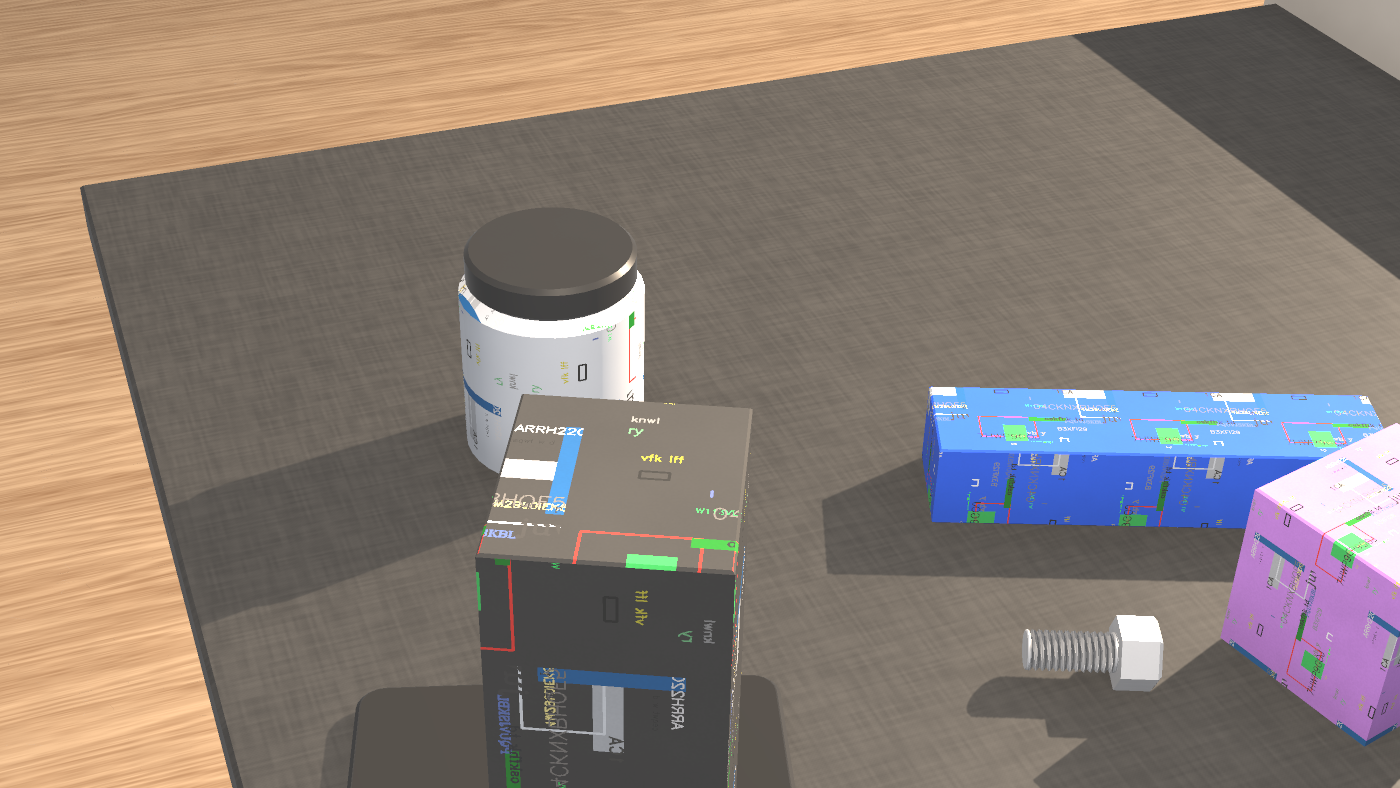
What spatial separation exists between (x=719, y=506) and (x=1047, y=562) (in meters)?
0.324

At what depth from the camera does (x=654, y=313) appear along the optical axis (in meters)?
0.931

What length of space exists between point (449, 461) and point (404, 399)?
0.054 metres

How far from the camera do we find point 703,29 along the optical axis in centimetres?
277.1

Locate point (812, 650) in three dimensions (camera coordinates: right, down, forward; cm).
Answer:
(4.4, 9.9, 73.0)

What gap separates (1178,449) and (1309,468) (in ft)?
0.253

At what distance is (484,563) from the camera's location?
1.542 feet

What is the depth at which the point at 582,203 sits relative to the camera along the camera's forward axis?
1023 mm

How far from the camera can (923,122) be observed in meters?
1.113

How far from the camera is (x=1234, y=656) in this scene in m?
0.733

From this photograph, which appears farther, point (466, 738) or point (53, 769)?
point (53, 769)

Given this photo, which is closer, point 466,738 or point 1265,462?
point 466,738

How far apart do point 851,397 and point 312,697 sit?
29.6 cm

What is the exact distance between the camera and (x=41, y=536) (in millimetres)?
1770

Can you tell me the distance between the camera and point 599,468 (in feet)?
1.638

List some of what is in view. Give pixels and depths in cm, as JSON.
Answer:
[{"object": "box", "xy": [1123, 453], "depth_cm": 77.7}, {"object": "bolt", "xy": [1108, 651], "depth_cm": 70.9}]

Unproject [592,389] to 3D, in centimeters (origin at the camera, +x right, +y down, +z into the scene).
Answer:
(-4.5, -0.2, 78.3)

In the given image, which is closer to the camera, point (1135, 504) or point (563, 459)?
point (563, 459)
